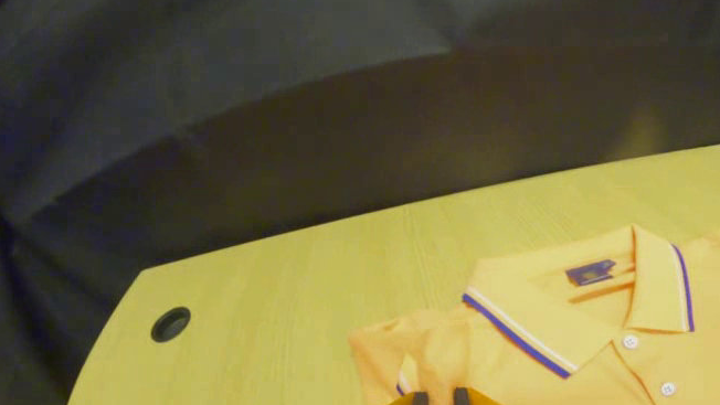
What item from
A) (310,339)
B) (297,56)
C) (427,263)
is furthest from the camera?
(297,56)

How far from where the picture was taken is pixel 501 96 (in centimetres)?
35.5

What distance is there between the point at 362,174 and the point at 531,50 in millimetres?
254

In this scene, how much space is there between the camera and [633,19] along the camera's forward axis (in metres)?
0.271

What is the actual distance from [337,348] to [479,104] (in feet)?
1.024

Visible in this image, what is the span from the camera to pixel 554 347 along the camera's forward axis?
0.171 m

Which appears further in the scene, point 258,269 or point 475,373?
point 258,269

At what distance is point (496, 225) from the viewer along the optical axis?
31.9 cm

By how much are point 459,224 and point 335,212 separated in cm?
16.3

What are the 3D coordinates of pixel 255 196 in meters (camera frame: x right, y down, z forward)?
(-0.133, -0.010, 0.434)

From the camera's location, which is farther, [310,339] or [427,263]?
[427,263]

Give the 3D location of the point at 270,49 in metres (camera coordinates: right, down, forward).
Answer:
(-0.109, -0.195, 0.356)

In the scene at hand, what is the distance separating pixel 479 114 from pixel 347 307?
269mm

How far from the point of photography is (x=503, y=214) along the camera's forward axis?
13.11 inches

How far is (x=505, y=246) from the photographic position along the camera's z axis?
28.7 centimetres

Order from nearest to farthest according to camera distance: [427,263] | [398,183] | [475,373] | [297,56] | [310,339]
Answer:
[475,373]
[310,339]
[427,263]
[297,56]
[398,183]

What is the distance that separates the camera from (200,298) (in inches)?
13.77

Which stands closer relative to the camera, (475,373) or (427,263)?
(475,373)

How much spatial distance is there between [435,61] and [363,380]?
343 millimetres

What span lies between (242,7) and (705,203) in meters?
0.574

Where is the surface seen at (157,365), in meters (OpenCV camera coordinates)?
(-0.206, 0.162, 0.264)

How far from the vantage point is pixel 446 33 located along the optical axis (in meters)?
0.331

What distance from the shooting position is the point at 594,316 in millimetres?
180
